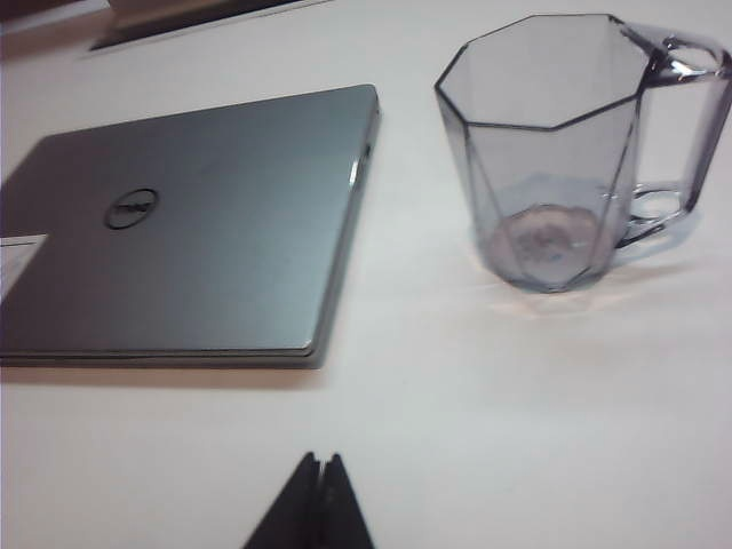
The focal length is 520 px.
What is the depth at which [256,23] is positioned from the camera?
0.565m

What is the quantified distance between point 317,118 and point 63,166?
0.223 m

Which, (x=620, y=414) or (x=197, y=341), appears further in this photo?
(x=197, y=341)

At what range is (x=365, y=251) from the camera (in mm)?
305

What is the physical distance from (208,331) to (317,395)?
6.8cm

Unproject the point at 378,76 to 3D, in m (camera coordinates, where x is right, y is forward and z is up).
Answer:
(0.004, 0.428, 0.161)

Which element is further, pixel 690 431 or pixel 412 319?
pixel 412 319

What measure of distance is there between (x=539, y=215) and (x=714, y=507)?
121 millimetres

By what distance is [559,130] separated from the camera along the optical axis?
0.579 feet

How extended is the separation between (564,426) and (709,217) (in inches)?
5.23

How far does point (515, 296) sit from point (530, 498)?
0.311 ft

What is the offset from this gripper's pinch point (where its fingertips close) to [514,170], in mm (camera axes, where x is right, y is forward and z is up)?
(62, 100, 75)

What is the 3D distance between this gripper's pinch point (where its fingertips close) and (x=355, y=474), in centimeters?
13.6

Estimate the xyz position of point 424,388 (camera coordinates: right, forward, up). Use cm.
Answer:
(2.4, 23.9, -5.3)

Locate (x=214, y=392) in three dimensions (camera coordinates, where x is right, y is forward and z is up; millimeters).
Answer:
(-82, 270, -62)

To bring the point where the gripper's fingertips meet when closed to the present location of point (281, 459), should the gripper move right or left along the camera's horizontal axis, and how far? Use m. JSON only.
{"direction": "left", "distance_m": 0.032}

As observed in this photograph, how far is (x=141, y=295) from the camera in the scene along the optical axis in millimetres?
303

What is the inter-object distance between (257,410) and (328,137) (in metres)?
0.188

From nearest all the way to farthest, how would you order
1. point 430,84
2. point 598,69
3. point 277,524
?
point 277,524 < point 598,69 < point 430,84

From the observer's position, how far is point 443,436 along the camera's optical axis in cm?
22.3

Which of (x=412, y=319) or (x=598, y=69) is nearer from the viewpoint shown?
(x=598, y=69)

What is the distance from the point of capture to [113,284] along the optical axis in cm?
31.7

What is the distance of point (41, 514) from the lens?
25.1 centimetres

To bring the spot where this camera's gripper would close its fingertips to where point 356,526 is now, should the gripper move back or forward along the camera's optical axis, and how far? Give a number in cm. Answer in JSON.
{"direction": "back", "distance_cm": 1.8}

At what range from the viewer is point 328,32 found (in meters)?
0.503

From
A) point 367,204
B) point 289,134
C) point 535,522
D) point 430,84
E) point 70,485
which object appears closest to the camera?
point 535,522

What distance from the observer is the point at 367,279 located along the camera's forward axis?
0.953 feet
